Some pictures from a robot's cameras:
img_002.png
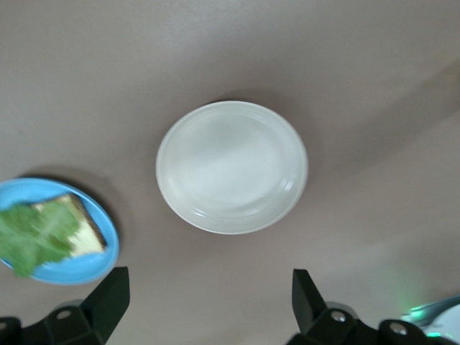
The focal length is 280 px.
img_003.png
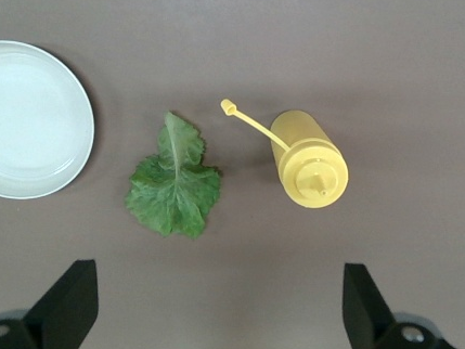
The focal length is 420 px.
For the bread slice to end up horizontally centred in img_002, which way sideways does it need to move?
Right
